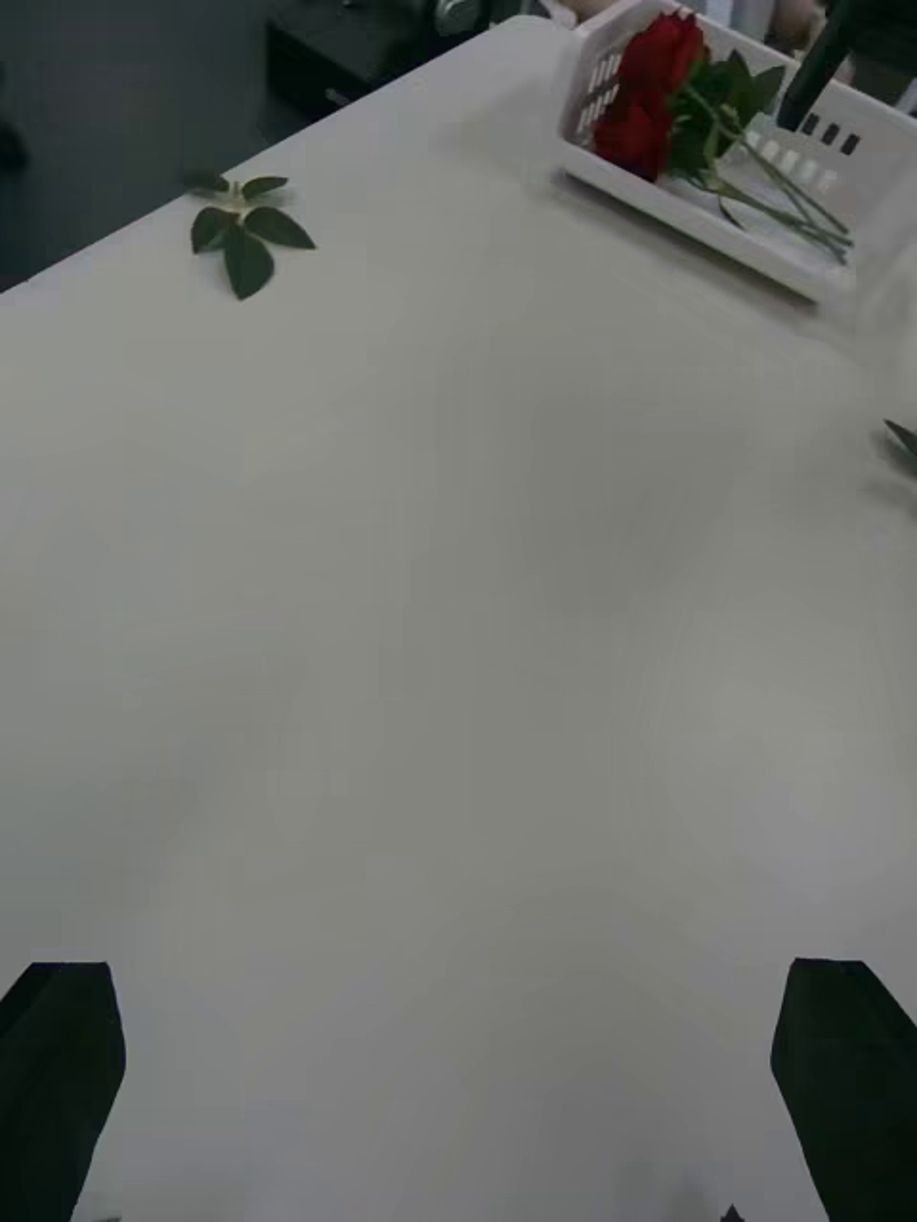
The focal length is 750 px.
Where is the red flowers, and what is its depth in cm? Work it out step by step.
Location: (648, 86)
Endpoints: (623, 166), (679, 13)
Size in the image = √((679 − 623)² + (166 − 13)²) = 163 px
Physical size ≈ 16.1 cm
Depth = focal length × physical size / size in the image = 750 × 16.1 / 163 = 74.1 cm
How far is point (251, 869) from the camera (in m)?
0.339
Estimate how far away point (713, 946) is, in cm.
37.1
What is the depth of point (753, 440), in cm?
60.6
